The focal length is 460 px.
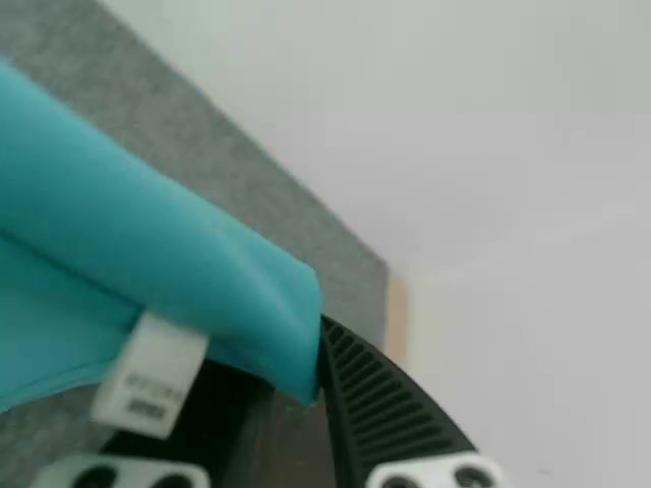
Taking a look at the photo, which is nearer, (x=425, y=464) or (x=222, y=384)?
(x=425, y=464)

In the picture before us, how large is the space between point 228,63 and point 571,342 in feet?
1.722

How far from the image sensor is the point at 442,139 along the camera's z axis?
574 mm

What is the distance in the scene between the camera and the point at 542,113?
52.7 cm

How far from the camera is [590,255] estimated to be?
1.964ft

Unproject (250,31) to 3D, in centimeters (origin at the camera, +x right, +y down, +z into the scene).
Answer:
(-9.4, -23.7, 51.0)

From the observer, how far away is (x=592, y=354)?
527mm

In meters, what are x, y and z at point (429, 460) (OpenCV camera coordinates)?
(0.016, 0.036, 0.076)

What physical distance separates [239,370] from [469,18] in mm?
472

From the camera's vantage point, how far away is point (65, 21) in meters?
0.436

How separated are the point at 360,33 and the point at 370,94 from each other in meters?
0.071

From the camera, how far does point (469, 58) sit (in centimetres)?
49.5

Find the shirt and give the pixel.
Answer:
(152, 255)

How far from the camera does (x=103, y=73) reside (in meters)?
0.449

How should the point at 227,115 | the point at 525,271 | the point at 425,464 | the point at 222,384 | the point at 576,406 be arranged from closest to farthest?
the point at 425,464 < the point at 222,384 < the point at 576,406 < the point at 227,115 < the point at 525,271

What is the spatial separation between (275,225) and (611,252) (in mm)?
426

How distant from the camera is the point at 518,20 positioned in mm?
459

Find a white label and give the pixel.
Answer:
(148,381)

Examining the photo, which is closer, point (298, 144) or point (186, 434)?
point (186, 434)
